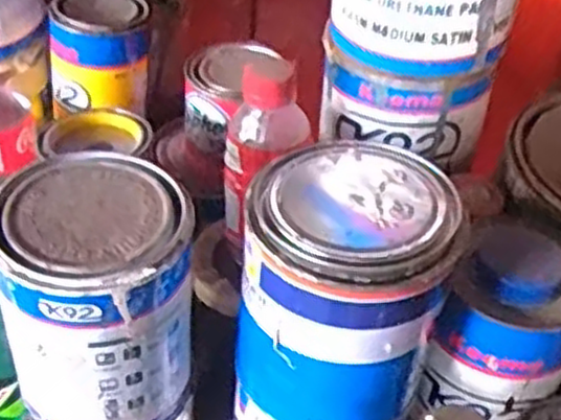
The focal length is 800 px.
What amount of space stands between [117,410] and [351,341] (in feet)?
0.440

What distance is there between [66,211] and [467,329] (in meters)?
0.216

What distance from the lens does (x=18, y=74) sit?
1.993 ft

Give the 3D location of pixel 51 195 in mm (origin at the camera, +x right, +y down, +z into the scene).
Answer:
(-118, -7, 406)

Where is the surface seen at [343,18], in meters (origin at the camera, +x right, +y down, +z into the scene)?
(0.035, -0.111, 0.486)

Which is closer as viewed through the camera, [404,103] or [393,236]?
[393,236]

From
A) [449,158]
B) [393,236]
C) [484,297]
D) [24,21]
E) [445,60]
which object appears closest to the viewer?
[393,236]

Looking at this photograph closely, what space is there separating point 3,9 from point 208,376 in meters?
0.299

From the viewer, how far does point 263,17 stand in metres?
1.124

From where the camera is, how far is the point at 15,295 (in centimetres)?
37.1

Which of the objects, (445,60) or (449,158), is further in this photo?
(449,158)

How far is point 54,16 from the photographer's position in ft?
1.824

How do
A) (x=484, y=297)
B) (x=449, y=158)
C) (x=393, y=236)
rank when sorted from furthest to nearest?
1. (x=449, y=158)
2. (x=484, y=297)
3. (x=393, y=236)

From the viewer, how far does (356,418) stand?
430mm

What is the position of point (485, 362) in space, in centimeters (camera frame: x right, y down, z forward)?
(10.7, 8.1, 43.5)

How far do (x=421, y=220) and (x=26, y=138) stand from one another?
29.7cm

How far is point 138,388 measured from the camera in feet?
1.371

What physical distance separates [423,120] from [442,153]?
0.095 ft

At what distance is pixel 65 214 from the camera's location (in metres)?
0.393

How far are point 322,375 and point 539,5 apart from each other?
63.4cm

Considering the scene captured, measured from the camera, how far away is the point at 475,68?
1.596ft

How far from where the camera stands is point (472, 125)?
523mm

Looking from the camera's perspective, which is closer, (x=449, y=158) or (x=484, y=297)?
(x=484, y=297)
